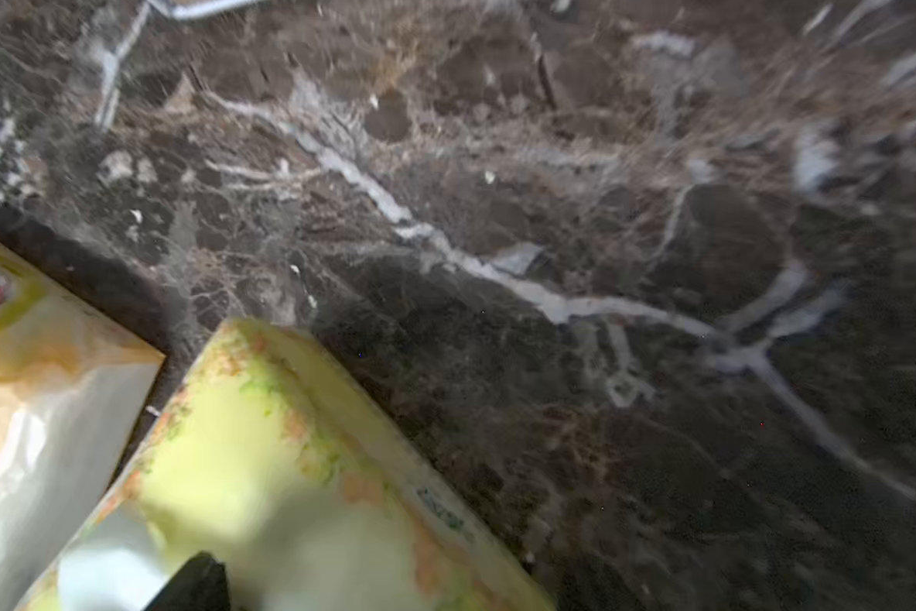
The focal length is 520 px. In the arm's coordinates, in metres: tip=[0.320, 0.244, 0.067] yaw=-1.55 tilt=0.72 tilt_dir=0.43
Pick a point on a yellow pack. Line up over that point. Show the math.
Yellow pack: pixel (318, 467)
Where the gripper would land: (389, 574)
Offset right in the image ≈ -0.015 m
Offset up in the image ≈ 0.016 m
Image right, in the arm's axes = (cos(yaw), sin(yaw)) = (cos(-1.55), sin(-1.55)) = (0.021, -1.000)
Image up, in the arm's axes = (-sin(yaw), cos(yaw)) = (1.000, 0.021)
Move = offset right * image right + offset up * image up = -0.015 * (0.021, -1.000) + 0.016 * (1.000, 0.021) = (0.016, 0.015) m
Goal = tip + move = (0.320, 0.244) + (0.016, 0.015) = (0.336, 0.259) m
Length of the move = sqrt(0.016^2 + 0.015^2) = 0.022 m
Already lined up (within 0.02 m)? 0.022 >= 0.02, so no
